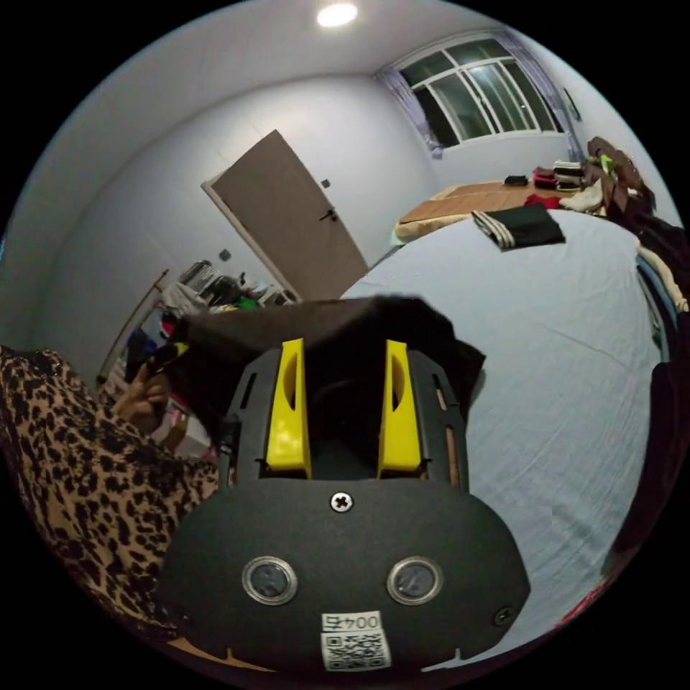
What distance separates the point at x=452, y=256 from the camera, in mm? It's roughly 569mm from the lens.
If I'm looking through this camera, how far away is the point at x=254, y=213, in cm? It's roughly 167.0cm from the lens.
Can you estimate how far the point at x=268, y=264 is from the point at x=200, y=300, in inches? Roughly 35.0in.
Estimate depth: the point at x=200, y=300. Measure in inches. Depth: 55.2in.
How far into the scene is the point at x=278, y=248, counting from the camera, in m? 1.922m from the camera.
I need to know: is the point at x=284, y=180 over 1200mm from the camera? Yes.
